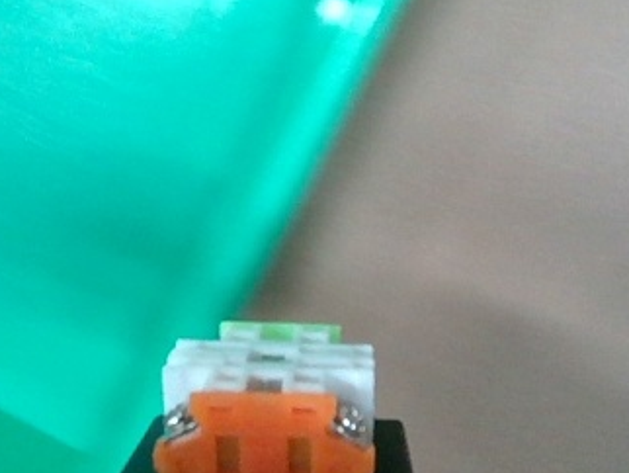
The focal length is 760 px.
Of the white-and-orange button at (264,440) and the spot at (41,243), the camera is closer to the white-and-orange button at (264,440).
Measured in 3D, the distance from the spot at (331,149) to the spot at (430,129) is 3.2 cm.
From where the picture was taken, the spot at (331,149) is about 24.0 cm away.
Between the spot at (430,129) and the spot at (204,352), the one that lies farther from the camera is the spot at (430,129).
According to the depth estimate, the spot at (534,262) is 24.1 cm from the camera.
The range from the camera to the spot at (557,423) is 25.5 cm.
